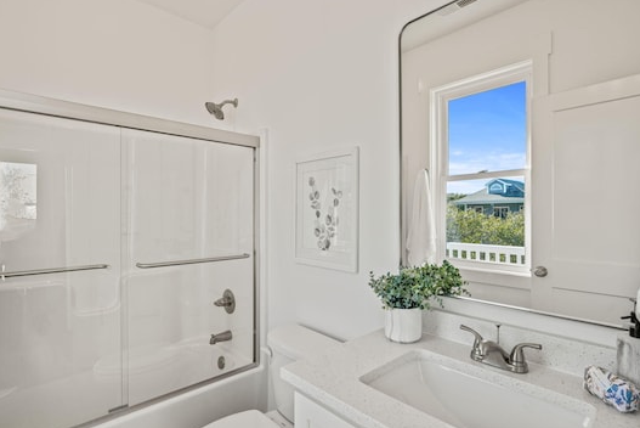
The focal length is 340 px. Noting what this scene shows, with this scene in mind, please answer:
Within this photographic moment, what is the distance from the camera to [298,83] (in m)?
1.73

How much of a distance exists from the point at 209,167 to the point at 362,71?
0.91 meters

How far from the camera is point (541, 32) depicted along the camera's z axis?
3.11 feet

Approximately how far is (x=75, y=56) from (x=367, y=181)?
1838 mm

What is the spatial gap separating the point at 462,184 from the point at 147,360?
1.59 metres

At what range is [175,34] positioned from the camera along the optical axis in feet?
7.78

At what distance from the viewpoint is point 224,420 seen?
1401mm

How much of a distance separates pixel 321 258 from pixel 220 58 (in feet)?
5.53

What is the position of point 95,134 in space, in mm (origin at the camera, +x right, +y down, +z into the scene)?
(-959, -339, 1486)

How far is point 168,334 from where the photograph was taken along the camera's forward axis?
1.71 metres

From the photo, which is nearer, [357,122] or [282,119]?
[357,122]

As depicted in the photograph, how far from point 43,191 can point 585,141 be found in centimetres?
189

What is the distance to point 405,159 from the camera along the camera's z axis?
127cm

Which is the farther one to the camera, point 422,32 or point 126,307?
point 126,307

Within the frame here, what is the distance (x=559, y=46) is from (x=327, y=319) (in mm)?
1287

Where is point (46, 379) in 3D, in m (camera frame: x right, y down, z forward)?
(-1.15, 0.70, 1.46)

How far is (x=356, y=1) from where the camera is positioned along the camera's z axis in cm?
145

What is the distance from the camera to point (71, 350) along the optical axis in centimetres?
149

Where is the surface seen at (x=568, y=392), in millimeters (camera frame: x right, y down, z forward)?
(582, 416, 792)

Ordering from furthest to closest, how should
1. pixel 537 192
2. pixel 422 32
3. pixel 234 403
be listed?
pixel 234 403 > pixel 422 32 > pixel 537 192

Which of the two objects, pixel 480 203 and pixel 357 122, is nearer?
pixel 480 203

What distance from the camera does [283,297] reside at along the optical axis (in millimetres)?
1831

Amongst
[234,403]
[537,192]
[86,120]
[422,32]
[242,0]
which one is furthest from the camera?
[242,0]
